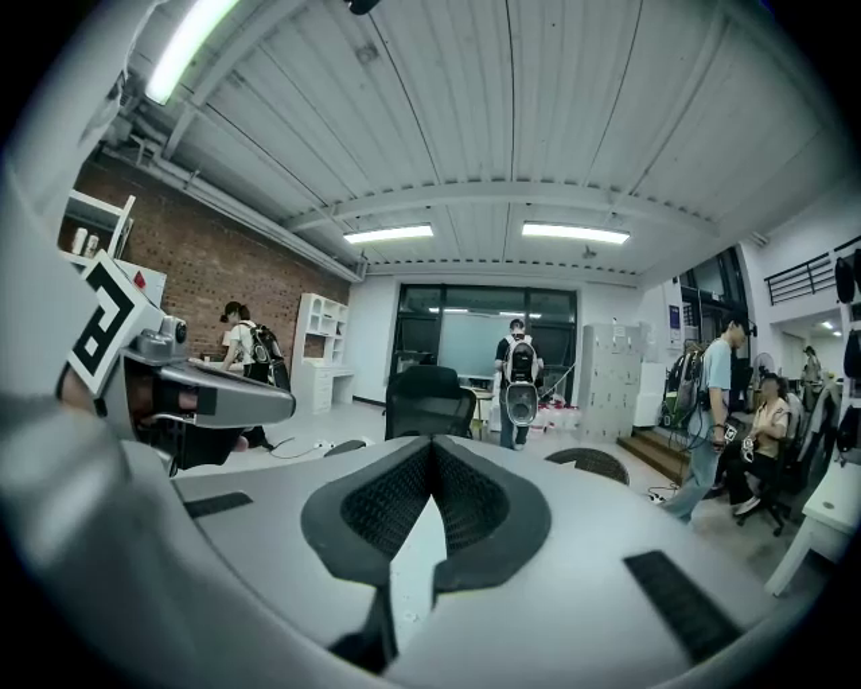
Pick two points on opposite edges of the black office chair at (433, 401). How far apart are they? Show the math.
True size ≈ 49.8 cm
Edges: (386, 401), (475, 401)
Apparent size = 475 − 386 = 89 px
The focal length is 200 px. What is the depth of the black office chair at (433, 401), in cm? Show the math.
Depth = focal length × true size / apparent size = 200 × 49.8 / 89 = 111.9 cm
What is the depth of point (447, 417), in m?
1.059
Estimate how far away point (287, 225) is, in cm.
246.0
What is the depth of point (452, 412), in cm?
106.3
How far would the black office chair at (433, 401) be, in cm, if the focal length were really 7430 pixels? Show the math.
Depth = focal length × true size / apparent size = 7430 × 49.8 / 89 = 4157.5 cm
